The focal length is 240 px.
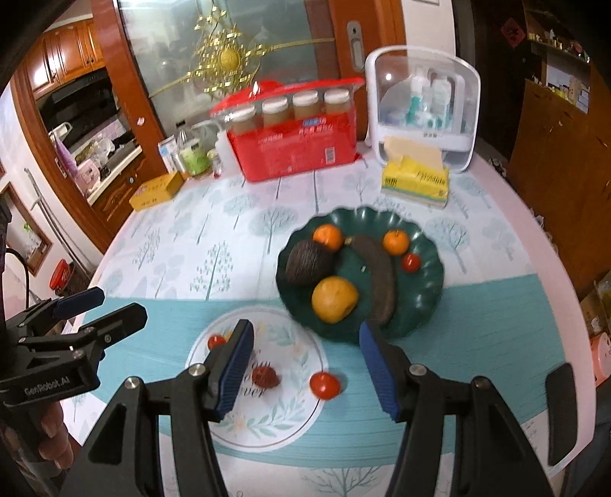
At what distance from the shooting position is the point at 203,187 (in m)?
0.593

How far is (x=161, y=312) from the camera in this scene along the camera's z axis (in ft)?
1.148

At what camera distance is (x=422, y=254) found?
1.042 feet

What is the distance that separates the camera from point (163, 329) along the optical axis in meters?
0.328

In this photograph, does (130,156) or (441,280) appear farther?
(130,156)

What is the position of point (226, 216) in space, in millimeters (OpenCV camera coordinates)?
(-174, -100, 480)

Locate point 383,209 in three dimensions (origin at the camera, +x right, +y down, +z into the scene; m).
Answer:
(0.144, -0.100, 0.415)

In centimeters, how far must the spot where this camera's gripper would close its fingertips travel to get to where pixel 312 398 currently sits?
16.6

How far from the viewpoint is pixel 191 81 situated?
483 mm

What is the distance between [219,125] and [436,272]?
1.957 ft

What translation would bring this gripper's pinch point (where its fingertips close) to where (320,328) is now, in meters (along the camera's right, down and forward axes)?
(0.016, 0.043, 0.143)

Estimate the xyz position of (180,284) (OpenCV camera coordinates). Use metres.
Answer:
(-0.232, 0.040, 0.383)

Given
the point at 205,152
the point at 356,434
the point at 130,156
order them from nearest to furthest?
1. the point at 356,434
2. the point at 205,152
3. the point at 130,156

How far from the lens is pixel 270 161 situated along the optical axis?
0.491 metres

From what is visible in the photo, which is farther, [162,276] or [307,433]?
[162,276]

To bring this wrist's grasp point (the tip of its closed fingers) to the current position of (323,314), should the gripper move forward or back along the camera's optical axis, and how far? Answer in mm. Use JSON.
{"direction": "forward", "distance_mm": 142}

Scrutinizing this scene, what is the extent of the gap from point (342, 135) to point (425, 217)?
254mm

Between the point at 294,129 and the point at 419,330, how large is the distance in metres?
0.437

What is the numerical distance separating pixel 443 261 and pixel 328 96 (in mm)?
396

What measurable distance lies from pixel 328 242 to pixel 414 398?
0.285 m

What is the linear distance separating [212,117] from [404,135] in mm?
407

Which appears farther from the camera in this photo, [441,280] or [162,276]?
[162,276]

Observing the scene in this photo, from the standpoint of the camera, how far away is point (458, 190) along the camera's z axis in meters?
0.421

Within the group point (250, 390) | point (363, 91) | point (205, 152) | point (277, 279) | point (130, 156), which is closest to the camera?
point (250, 390)

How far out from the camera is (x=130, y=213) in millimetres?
1290

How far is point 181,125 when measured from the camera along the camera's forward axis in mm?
507

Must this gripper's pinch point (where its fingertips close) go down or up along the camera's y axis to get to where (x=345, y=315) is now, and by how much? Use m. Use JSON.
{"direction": "down", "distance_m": 0.028}
